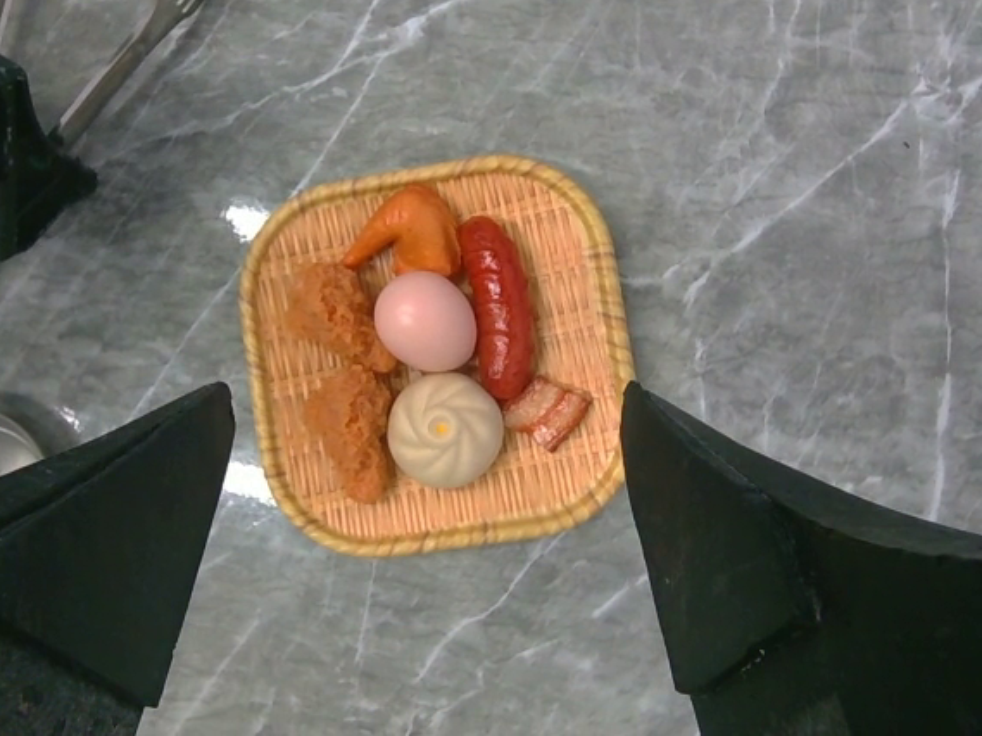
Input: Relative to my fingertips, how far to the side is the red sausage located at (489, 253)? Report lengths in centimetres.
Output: 2.6 centimetres to the right.
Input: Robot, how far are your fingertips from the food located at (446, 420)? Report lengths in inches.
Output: Approximately 7.3 inches.
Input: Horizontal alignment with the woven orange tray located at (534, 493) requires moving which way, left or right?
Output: Right.
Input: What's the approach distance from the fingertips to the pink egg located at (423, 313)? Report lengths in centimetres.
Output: Approximately 13.3 centimetres.
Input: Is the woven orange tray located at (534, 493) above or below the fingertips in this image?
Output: Below.
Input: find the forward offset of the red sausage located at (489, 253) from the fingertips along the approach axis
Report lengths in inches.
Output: Approximately 6.5 inches.
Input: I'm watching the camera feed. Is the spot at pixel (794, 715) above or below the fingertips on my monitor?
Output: Below.
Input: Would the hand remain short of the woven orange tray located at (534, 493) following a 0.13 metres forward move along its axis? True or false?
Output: False.
